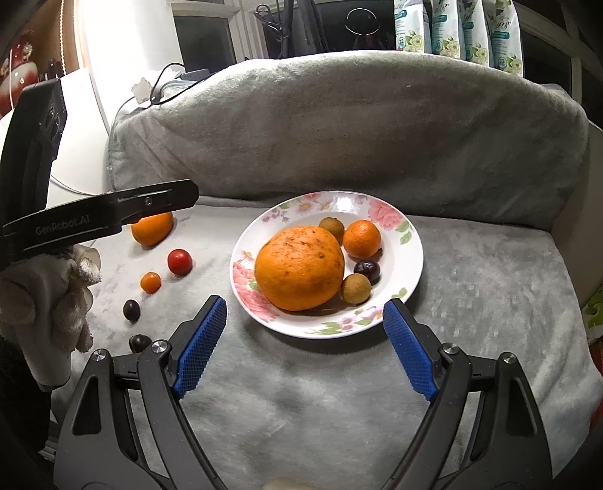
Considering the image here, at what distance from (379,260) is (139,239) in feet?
1.091

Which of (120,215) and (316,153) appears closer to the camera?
(120,215)

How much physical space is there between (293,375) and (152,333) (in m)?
0.158

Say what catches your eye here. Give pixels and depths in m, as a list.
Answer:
- grey blanket (377, 377): 0.140 m
- mandarin (361, 239): 0.206 m
- floral plate (408, 241): 0.200 m
- kumquat (150, 282): 0.233 m
- tomato (180, 262): 0.243 m
- dark fruit (367, 269): 0.194 m

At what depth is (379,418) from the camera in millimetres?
115

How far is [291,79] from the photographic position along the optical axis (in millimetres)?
201

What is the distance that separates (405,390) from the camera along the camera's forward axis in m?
0.126

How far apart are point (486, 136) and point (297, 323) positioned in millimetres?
262

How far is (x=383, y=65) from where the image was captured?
16.9 centimetres

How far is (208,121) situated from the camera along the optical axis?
25.5cm

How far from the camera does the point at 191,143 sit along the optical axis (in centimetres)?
29.0

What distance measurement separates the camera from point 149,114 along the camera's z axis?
28.9cm

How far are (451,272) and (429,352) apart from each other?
161mm

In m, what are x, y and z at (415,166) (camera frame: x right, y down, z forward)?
(0.127, -0.080, 0.230)

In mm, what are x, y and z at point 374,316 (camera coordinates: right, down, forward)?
(51, 55, 152)

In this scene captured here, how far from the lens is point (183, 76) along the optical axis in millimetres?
309

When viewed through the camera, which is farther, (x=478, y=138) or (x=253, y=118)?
(x=253, y=118)

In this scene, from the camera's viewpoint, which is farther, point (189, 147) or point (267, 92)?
point (189, 147)
